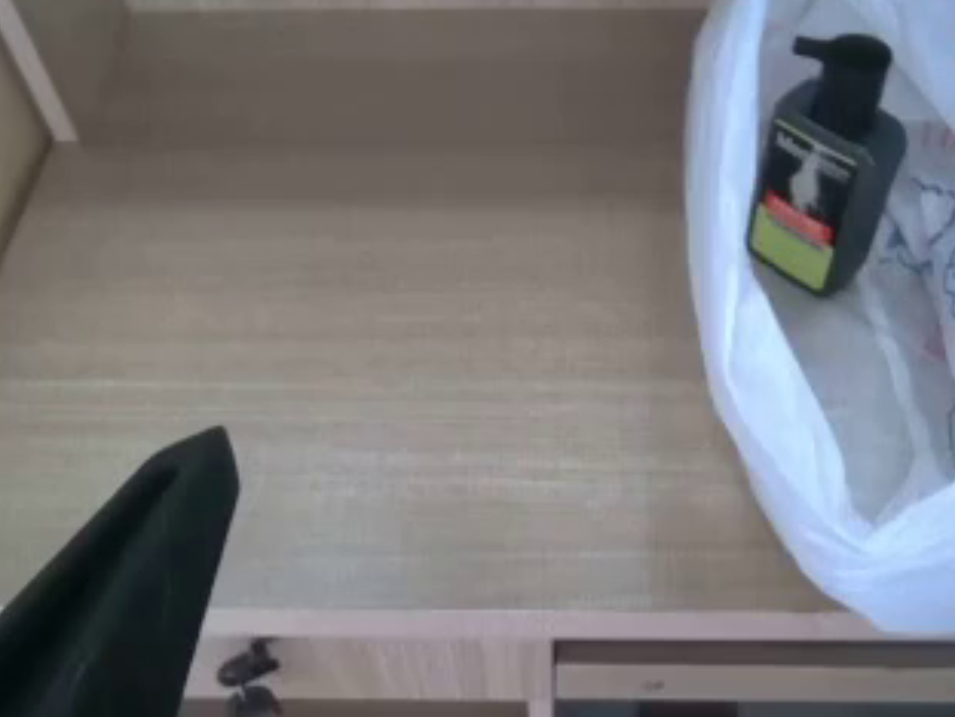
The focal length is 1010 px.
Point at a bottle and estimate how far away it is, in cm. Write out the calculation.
Position in the image: (831, 157)
Opposite edges: (795, 281), (867, 37)
Size in pixels = sqrt((867 - 795)**2 + (281 - 37)**2) = 254 px
True size ~ 13.0 cm
Distance from the camera = focal length * true size / size in pixels = 1010 * 13.0 / 254 = 51.7 cm
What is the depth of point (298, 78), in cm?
66.2
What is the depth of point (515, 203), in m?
0.597
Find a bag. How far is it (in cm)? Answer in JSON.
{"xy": [886, 381], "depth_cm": 52.3}
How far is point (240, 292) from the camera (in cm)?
55.6
